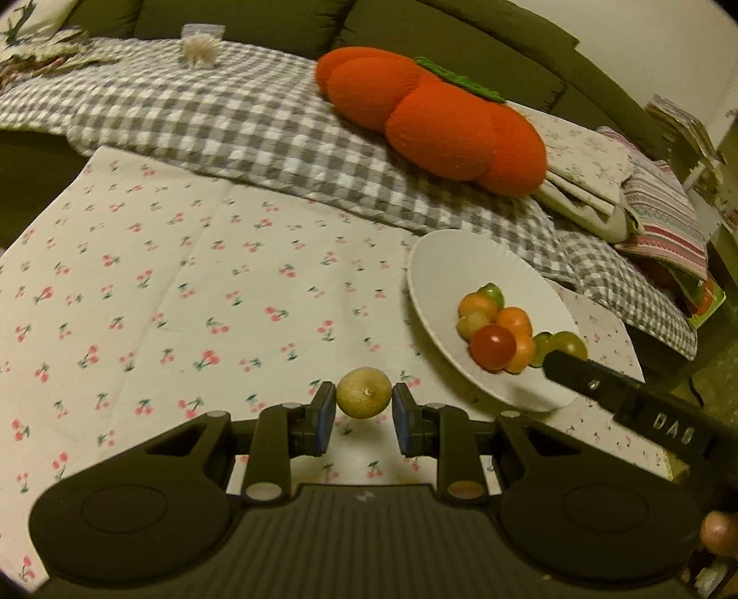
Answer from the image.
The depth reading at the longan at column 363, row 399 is 15 centimetres.
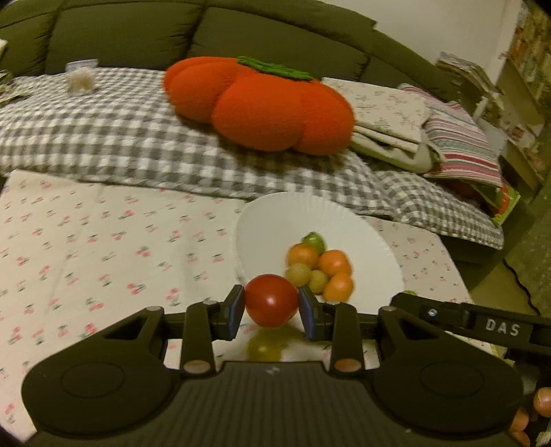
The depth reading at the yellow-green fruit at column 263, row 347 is 20 centimetres.
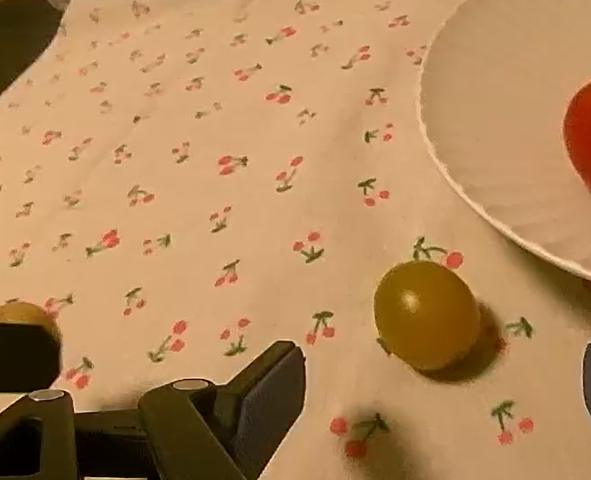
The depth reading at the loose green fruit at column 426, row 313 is 18 centimetres.
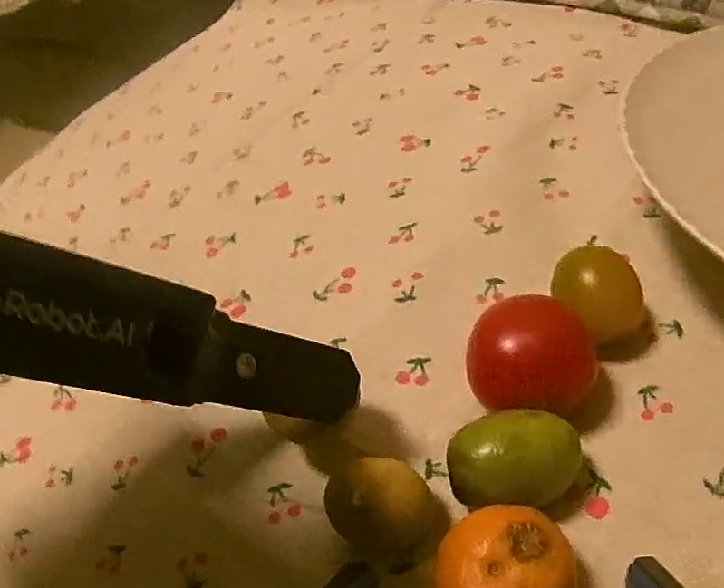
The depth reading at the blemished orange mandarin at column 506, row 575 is 13 centimetres.
